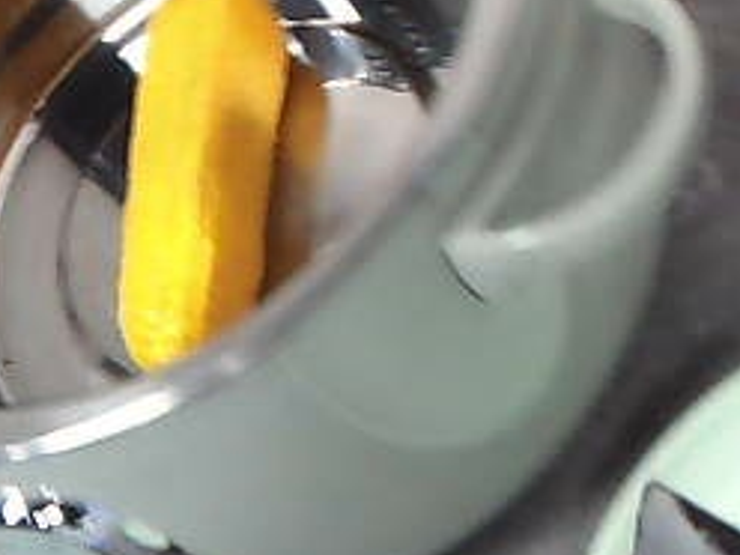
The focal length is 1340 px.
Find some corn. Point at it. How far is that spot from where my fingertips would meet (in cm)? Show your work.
Where the fingertips would meet: at (243, 517), depth ≈ 13.4 cm
Corn: at (198, 171), depth ≈ 36.9 cm
Ahead = object depth − fingertip depth = 36.9 − 13.4 = 23.5 cm
Right of the fingertips ≈ -1.3 cm
Down from the fingertips ≈ -5.0 cm
Straight-line distance = √(ahead² + right² + down²) = √(23.5² + (-1.3)² + (-5.0)²) = 24.1 cm
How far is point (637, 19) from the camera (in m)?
0.284
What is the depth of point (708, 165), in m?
0.394
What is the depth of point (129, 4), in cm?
42.9
